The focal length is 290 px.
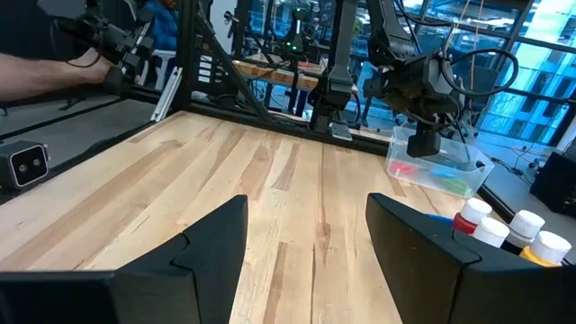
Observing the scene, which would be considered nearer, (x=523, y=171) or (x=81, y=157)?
(x=81, y=157)

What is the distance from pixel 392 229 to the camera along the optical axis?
3.39 inches

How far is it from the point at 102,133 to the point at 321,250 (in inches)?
100.27

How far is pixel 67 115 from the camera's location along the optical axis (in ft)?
8.406

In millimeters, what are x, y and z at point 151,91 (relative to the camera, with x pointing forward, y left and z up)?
(764, 354, 178)

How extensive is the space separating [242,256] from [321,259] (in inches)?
11.10

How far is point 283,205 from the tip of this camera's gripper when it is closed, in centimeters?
34.3

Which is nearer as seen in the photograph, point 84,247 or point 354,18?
point 84,247

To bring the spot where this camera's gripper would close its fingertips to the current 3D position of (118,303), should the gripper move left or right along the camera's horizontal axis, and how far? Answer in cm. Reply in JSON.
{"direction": "left", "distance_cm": 3.1}

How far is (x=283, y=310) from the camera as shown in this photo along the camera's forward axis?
11.07 inches

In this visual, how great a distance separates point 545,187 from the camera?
9.511 ft

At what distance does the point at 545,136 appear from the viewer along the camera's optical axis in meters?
3.911

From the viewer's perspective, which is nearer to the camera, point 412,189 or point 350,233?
point 350,233

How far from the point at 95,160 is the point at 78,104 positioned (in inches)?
117.76

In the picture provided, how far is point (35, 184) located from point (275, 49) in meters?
1.796

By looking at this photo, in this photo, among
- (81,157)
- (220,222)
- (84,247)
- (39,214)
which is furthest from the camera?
(81,157)

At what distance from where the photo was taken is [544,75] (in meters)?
3.687

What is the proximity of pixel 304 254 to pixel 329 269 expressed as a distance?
3.5 cm

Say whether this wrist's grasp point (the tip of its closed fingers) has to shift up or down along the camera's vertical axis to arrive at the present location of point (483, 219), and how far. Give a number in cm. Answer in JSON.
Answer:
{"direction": "down", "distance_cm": 4.6}

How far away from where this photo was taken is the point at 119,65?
1.854 feet

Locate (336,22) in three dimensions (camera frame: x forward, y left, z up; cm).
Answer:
(66.2, -11.1, 31.1)

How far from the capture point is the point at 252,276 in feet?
1.021

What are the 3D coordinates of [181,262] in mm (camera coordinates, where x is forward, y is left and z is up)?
(60, 22, -21)

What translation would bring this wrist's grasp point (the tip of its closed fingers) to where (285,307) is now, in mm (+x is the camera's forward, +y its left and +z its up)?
(177, 12, -126)

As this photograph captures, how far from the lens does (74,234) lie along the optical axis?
31.3 centimetres

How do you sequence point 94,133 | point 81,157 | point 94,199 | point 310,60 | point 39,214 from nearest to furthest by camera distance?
point 39,214 → point 94,199 → point 81,157 → point 310,60 → point 94,133

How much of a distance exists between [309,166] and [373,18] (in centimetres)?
30.4
